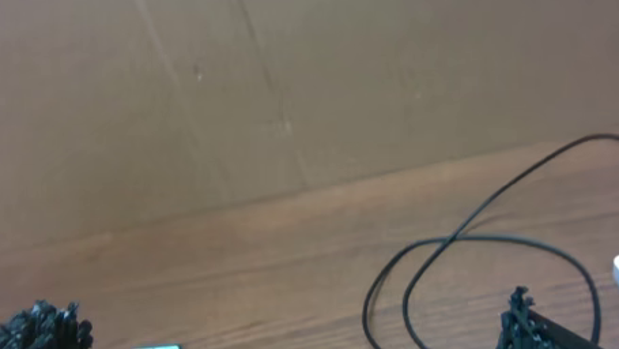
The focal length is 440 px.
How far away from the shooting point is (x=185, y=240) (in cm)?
70.2

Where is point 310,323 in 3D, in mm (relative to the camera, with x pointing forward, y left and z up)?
(481, -1, -161)

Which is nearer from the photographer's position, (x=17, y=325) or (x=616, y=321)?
(x=17, y=325)

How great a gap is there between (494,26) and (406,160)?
216 millimetres

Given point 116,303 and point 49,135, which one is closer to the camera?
point 116,303

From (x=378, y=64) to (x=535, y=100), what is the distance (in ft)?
0.71

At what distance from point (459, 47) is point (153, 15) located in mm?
416

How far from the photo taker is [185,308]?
565 mm

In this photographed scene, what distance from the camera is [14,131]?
0.72 m

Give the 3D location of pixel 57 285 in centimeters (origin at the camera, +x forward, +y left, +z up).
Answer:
(70.6, 41.4, -18.2)

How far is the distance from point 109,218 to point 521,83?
2.324ft

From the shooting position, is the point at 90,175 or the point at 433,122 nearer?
the point at 433,122

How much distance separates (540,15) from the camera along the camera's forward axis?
1.804 ft

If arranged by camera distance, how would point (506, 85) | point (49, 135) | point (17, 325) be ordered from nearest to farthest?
point (17, 325), point (506, 85), point (49, 135)

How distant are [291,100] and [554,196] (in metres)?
0.36

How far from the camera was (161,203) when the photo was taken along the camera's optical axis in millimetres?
765

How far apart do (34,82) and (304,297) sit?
0.54 metres

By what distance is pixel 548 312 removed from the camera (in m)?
0.41

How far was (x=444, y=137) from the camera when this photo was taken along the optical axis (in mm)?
646

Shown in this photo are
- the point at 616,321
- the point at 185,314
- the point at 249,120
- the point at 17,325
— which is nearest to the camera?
the point at 17,325

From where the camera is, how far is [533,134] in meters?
0.63

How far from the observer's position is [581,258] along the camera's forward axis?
1.464 ft

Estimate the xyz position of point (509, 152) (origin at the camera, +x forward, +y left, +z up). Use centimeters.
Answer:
(63.2, -28.1, 3.2)
